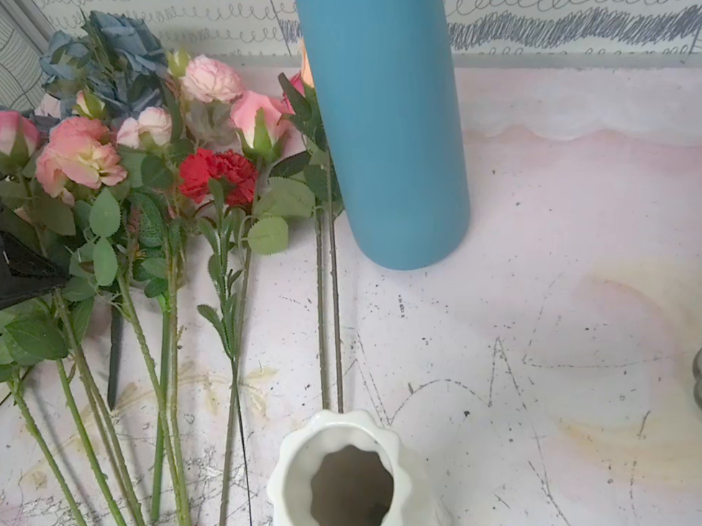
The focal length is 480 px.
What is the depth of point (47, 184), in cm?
43.8
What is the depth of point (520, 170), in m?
0.41
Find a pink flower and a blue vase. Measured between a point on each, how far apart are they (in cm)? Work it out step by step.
Pink flower: pixel (213, 82), depth ≈ 45.5 cm
Blue vase: pixel (371, 16), depth ≈ 23.3 cm
Difference across the image ≈ 15.3 cm
Depth difference = 45.5 - 23.3 = 22.2 cm
Distance = √(difference across the image² + depth difference²) = √(15.3² + 22.2²) = 27.0 cm
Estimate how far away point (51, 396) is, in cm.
45.2
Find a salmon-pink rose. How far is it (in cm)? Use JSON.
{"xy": [256, 103], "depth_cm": 46.0}
